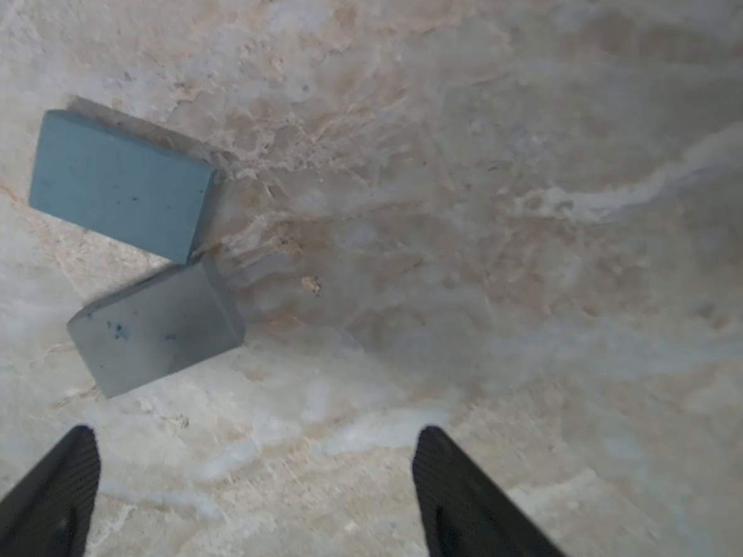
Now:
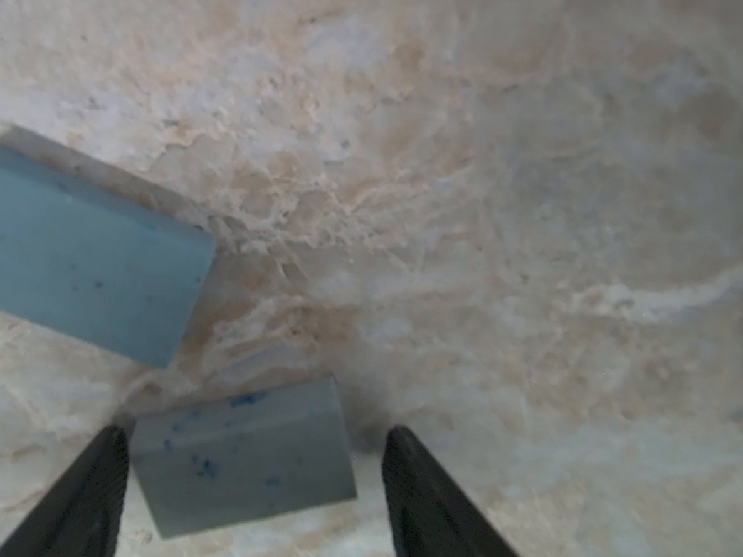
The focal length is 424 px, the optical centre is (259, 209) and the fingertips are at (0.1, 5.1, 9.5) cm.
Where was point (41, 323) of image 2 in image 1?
[97, 231]
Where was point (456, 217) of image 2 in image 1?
[401, 138]
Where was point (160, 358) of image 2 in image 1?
[179, 254]
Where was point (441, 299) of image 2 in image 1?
[399, 208]
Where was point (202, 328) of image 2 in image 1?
[214, 241]
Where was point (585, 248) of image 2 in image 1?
[518, 157]
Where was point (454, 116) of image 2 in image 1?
[387, 58]
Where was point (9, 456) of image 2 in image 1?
[81, 349]
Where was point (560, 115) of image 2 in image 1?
[475, 47]
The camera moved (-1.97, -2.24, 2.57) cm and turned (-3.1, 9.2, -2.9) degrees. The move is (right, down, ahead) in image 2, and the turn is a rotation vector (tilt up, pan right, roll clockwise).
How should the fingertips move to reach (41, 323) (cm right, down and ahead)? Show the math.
Match in image 1: (97, 231)
Lens distortion: small
Without the rotation = (97, 231) rotated by (3.1, -9.2, 2.9) degrees = (13, 198)
Shift in y = 198 - 323 = -125 px
Pixels from centre = 198 - 209 = -11 px
Depth = (focal length * move down - pixels from centre * move ahead) / shift = (424 * (-2.24) - (-11) * 2.57) / (-125) = (-949.76 - (-28.27)) / (-125) = -921.49 / (-125) = 7.4 cm
Right of the camera = (x - centre x) * depth / focal length = (41 - 259) * 7.4 / 424 = -3.8 cm
Down from the camera = (y - centre y) * depth / focal length = (323 - 209) * 7.4 / 424 = 2.0 cm
From the fingertips = (right, down, depth) - fingertips = (-3.8, 2.0, 7.4) - (0.1, 5.1, 9.5) = (-3.9, -3.1, -2.1) cm
Between the fingers? no
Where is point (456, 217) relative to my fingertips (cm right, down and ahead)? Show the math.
Match in image 1: (401, 138)
Lens distortion: small
Without the rotation = (401, 138) rotated by (3.1, -9.2, 2.9) degrees = (333, 123)
Shift in x = 333 - 456 = -123 px
Pixels from centre = 333 - 259 = 74 px
Depth = (focal length * move right - pixels from centre * move ahead) / shift = (424 * (-1.97) - 74 * 2.57) / (-123) = (-835.28 - 190.18) / (-123) = -1025.46 / (-123) = 8.3 cm
Right of the camera = (x - centre x) * depth / focal length = (456 - 259) * 8.3 / 424 = 3.9 cm
Down from the camera = (y - centre y) * depth / focal length = (217 - 209) * 8.3 / 424 = 0.2 cm
From the fingertips = (right, down, depth) - fingertips = (3.9, 0.2, 8.3) - (0.1, 5.1, 9.5) = (3.8, -4.9, -1.2) cm
Between the fingers? no
